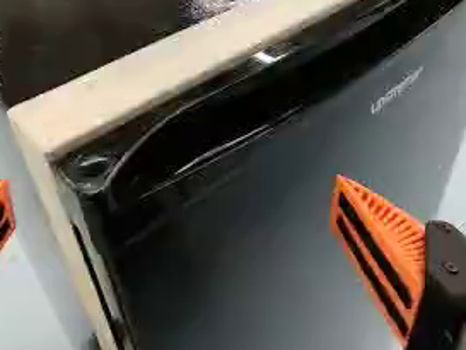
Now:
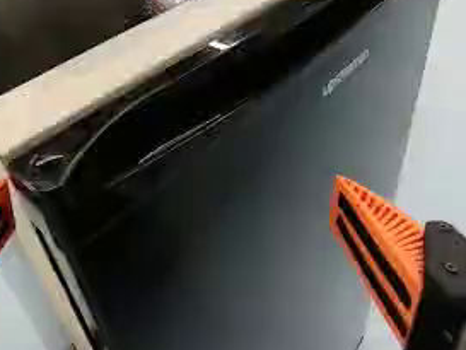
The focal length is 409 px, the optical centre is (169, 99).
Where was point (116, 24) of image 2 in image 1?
[160, 28]
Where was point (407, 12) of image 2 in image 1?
out of view
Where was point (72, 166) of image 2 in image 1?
[116, 170]
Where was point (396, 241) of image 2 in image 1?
on the gripper
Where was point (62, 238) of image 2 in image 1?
[100, 240]
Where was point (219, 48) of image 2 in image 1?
[265, 60]
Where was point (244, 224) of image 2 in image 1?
[280, 239]
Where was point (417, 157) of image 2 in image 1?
[458, 180]
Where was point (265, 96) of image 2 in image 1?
[313, 110]
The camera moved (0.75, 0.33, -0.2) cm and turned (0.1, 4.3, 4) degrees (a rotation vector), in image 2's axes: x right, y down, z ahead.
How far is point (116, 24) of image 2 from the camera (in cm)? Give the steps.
Match in image 1: (160, 28)
Lens distortion: small
With the camera's turn undone = (160, 28) rotated by (-0.1, -4.3, -4) degrees = (124, 30)
Parallax in x = 124 - 116 = 8 px, too small to triangulate
Depth by eye ≈ 25.9 cm
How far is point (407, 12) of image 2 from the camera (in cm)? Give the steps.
Match in image 1: out of view, so can't triangulate
Depth by eye ≈ 35.4 cm
